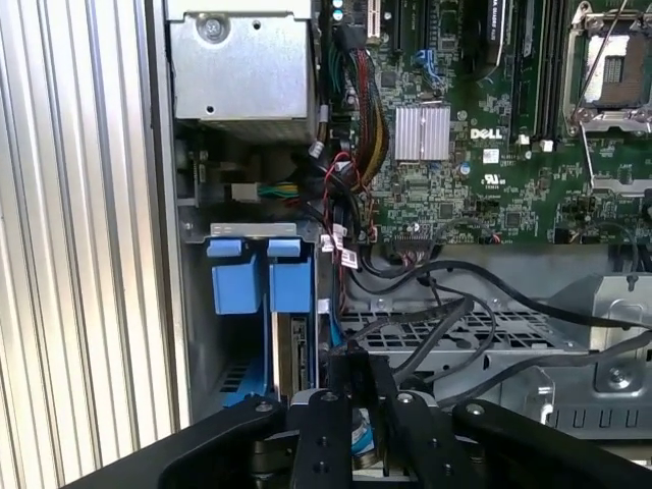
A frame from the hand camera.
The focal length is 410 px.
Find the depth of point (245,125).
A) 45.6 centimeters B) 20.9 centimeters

B

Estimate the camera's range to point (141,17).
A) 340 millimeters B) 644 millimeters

A

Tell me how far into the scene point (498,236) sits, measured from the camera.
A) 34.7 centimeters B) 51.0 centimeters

A

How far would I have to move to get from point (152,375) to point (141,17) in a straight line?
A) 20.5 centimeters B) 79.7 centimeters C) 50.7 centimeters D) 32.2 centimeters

D

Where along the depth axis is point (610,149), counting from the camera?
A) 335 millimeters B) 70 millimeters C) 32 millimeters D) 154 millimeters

A

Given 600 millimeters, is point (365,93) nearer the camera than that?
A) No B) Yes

B

